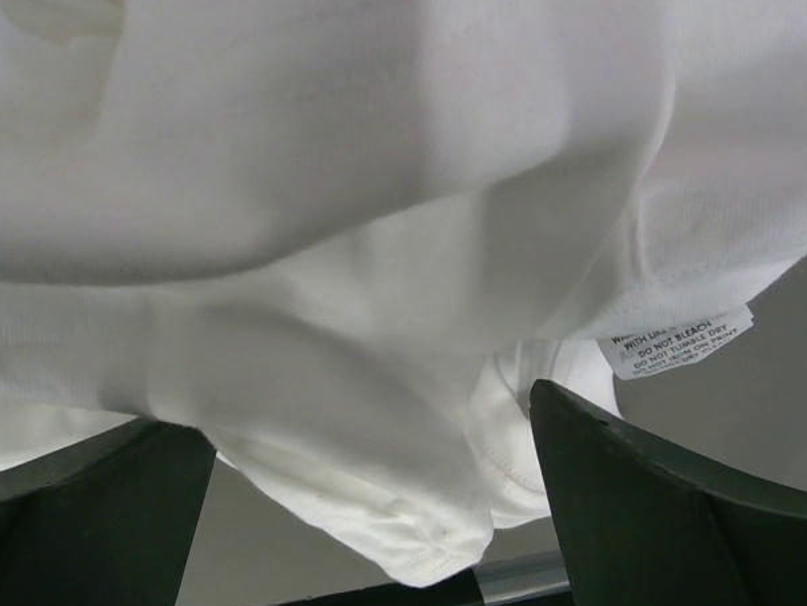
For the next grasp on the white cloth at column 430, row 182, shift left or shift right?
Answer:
Right
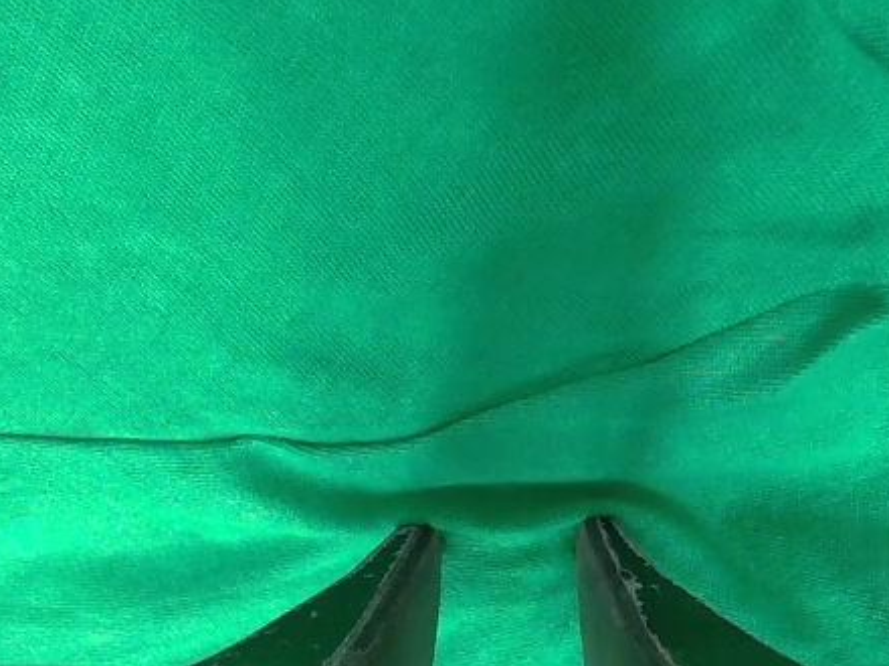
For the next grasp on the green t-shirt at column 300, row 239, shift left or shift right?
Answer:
Left
